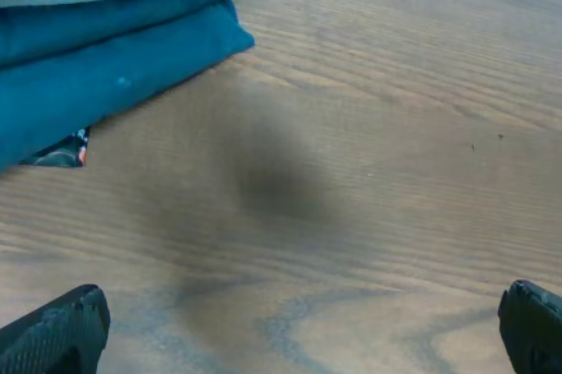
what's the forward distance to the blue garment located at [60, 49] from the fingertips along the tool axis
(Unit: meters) Approx. 0.207 m
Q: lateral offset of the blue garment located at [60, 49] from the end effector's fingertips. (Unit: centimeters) Left by 16.3 cm
